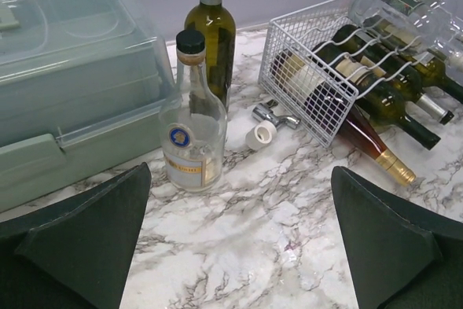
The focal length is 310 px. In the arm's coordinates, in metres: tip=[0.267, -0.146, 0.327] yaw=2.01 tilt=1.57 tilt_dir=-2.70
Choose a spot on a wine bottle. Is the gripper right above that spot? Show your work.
Wine bottle: pixel (210, 18)
Spot straight below the gripper: (218, 307)
Error right in the picture ≈ -0.041 m
Error up in the picture ≈ 0.298 m
Picture right, in the arm's axes = (cos(yaw), sin(yaw)) = (cos(2.01), sin(2.01)) = (-0.425, 0.905)
Picture up, in the arm's axes = (-sin(yaw), cos(yaw)) = (-0.905, -0.425)
Move = error right * picture right + error up * picture up = -0.041 * (-0.425, 0.905) + 0.298 * (-0.905, -0.425) = (-0.252, -0.164) m
Goal = tip + move = (0.267, -0.146) + (-0.252, -0.164) = (0.015, -0.310) m
Distance to move = sqrt((-0.252)^2 + (-0.164)^2) = 0.301 m
Lined up (within 0.02 m)? 0.301 >= 0.02, so no
